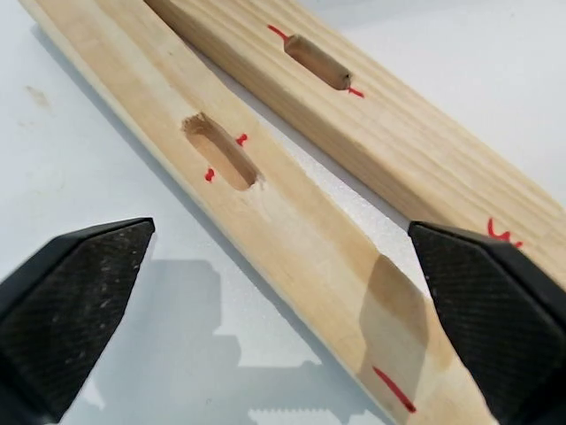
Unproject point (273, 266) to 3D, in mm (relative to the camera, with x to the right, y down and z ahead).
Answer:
(-3, 17, 93)

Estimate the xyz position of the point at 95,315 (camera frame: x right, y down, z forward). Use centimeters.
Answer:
(-4.8, 2.5, 7.0)

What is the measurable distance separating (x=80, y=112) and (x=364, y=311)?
14.2 cm

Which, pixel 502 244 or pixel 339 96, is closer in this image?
pixel 502 244

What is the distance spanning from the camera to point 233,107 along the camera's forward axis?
0.11 meters

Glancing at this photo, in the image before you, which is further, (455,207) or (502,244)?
(455,207)

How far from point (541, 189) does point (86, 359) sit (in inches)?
6.57

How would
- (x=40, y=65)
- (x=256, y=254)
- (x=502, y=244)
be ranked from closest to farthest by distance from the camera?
(x=502, y=244) → (x=256, y=254) → (x=40, y=65)

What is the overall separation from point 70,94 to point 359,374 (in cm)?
16.2

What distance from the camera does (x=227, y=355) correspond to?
0.10 m

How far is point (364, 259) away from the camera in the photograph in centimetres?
9.6

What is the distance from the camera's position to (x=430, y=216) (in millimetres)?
108

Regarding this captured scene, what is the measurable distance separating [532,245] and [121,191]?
16.5 cm

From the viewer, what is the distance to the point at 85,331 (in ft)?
0.22

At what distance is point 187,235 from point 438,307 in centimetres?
9.2

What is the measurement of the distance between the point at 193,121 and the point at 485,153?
0.12 metres

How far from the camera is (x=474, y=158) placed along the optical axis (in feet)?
0.36

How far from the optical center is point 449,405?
0.284ft

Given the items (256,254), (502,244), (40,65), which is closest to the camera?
(502,244)

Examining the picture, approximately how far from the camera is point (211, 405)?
0.325 ft

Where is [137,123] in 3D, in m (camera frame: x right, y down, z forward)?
(-0.054, -0.036, 0.101)

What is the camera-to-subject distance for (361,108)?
109mm
